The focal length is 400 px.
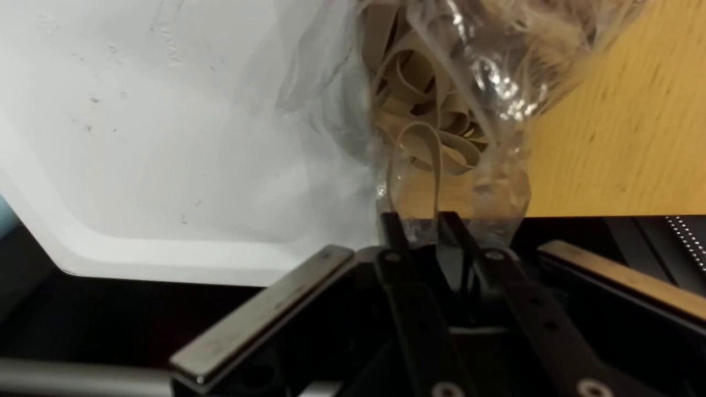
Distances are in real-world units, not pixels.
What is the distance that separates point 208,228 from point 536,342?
0.804 feet

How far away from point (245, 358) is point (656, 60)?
369 mm

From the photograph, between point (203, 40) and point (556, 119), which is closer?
point (203, 40)

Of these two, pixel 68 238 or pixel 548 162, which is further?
pixel 548 162

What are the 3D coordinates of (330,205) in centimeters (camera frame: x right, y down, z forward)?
(-1.4, 0.4, 25.3)

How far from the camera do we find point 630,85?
12.80 inches

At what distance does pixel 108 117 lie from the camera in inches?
9.37

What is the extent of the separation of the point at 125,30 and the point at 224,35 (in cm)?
5.2

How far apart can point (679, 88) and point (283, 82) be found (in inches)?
12.50

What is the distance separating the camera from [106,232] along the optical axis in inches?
11.88

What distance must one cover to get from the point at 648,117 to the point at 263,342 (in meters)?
0.379

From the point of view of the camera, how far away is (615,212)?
40.2 centimetres

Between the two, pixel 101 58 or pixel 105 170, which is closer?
pixel 101 58

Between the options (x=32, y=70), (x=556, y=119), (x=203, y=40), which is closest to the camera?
(x=203, y=40)

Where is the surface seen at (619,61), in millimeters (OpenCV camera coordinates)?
(208, -107, 315)

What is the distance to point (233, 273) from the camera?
30.9 cm

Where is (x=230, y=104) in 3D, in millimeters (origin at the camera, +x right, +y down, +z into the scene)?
(-66, -52, 220)

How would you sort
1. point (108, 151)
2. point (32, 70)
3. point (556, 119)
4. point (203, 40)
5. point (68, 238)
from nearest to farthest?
point (203, 40), point (32, 70), point (108, 151), point (68, 238), point (556, 119)

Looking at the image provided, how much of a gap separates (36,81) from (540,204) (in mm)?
417

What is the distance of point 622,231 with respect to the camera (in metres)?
0.432

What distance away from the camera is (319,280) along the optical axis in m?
0.112

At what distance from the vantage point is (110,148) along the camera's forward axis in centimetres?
25.2

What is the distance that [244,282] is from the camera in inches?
12.33
